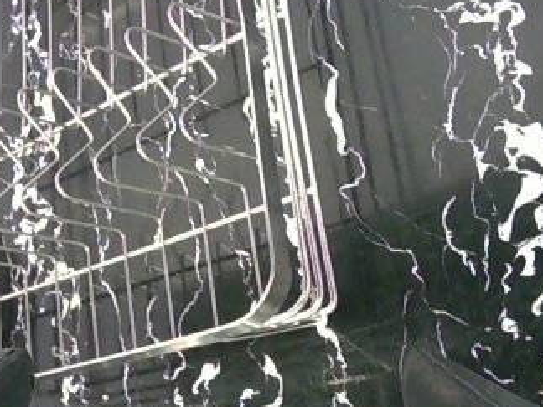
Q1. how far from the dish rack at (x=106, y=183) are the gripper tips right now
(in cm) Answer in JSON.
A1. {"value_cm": 32.5}

